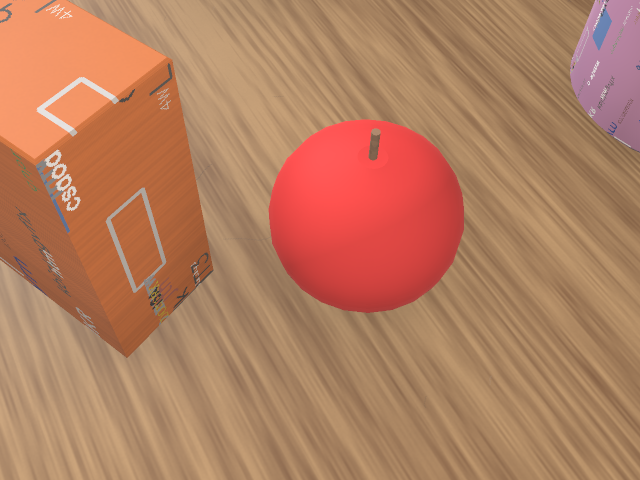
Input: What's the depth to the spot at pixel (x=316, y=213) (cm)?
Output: 19.6 cm
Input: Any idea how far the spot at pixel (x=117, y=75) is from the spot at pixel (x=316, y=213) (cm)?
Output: 6.4 cm
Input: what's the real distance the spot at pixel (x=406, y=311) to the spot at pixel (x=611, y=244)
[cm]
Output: 7.9 cm
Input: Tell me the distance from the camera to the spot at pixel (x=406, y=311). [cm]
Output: 23.4 cm
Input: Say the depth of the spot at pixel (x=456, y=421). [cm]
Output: 21.3 cm
